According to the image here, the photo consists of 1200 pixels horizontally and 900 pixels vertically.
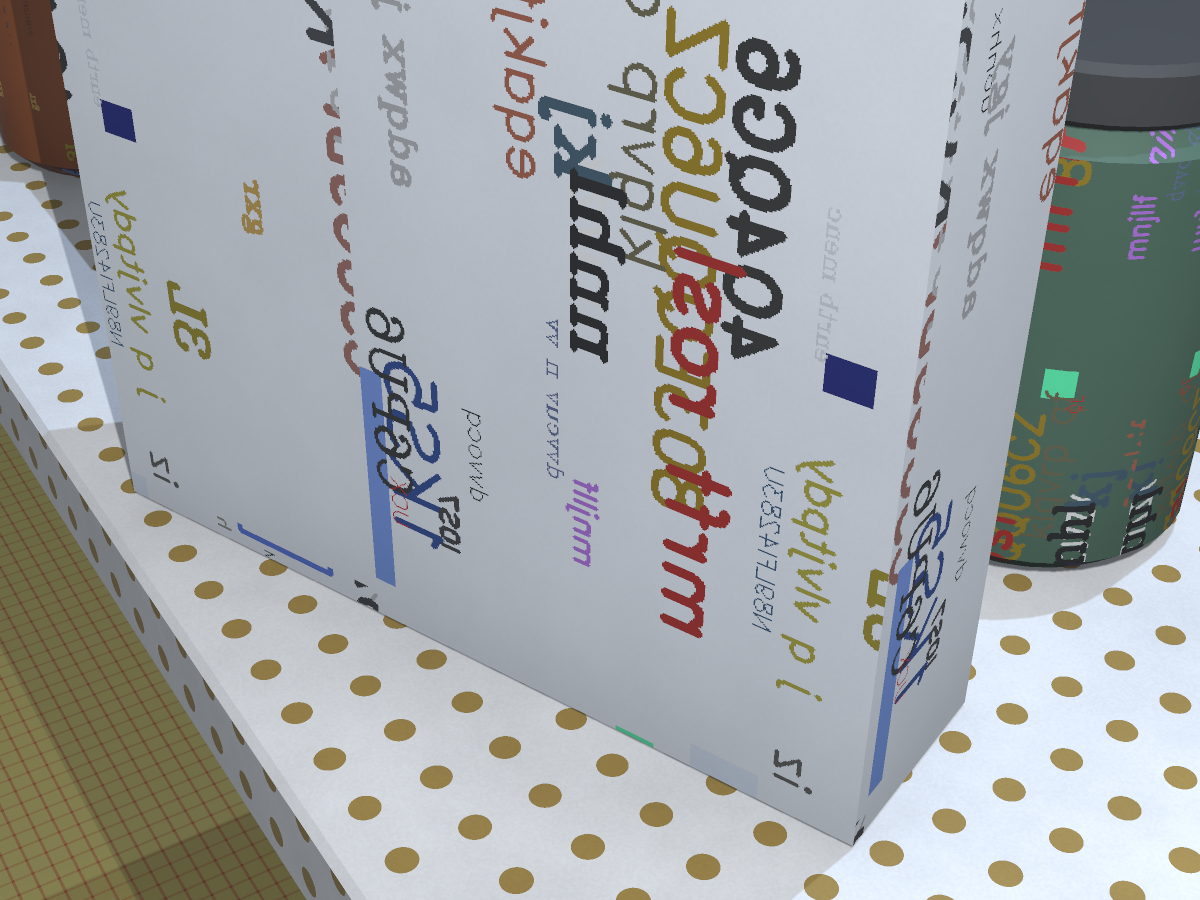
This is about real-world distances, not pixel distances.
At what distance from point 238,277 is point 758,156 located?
14.7 cm

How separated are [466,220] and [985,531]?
0.413 ft

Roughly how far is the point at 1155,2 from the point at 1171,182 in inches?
1.89

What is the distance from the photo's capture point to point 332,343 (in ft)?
1.28

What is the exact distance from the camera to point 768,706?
0.36 m

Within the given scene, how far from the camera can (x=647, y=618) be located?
37.1cm

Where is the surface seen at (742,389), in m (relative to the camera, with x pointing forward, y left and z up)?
(0.326, -0.026, 0.011)

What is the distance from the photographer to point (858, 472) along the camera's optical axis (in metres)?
0.32

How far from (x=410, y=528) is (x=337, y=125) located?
0.10 m

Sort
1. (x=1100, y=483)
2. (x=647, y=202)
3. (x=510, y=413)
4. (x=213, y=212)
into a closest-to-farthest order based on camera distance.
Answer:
(x=647, y=202), (x=510, y=413), (x=213, y=212), (x=1100, y=483)

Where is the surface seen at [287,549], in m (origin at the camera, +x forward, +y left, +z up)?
(0.438, 0.078, -0.025)

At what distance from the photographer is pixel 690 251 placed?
318 millimetres

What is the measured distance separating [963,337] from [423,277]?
0.369 feet

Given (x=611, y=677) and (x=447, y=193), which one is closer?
(x=447, y=193)

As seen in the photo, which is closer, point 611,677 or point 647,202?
point 647,202

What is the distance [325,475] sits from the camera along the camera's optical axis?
414 millimetres

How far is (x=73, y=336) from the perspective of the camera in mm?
534

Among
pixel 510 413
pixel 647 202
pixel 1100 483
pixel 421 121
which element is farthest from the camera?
pixel 1100 483

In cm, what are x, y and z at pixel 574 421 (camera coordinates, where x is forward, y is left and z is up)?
(35.6, 0.5, 0.6)

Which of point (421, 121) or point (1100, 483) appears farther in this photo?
point (1100, 483)

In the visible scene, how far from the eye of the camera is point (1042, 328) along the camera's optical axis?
15.81 inches

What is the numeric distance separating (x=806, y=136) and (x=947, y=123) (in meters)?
0.03

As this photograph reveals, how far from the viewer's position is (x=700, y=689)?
1.221 ft
